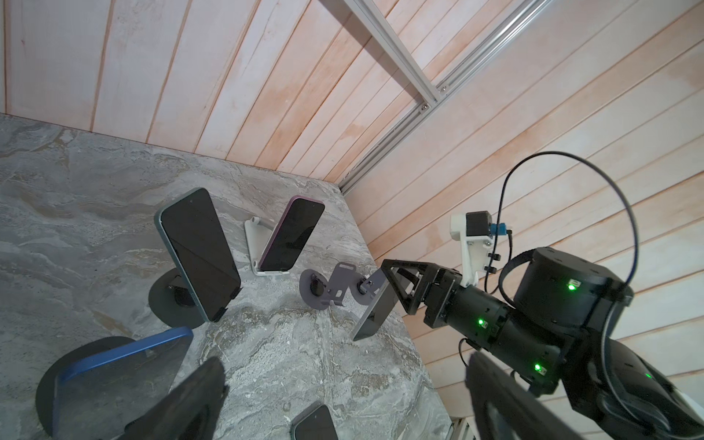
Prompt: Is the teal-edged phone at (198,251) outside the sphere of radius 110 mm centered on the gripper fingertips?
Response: Yes.

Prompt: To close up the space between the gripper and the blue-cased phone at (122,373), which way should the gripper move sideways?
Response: left

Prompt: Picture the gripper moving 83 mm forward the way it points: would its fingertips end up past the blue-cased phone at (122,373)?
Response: Yes.

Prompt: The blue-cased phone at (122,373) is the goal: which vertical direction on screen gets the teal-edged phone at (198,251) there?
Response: down

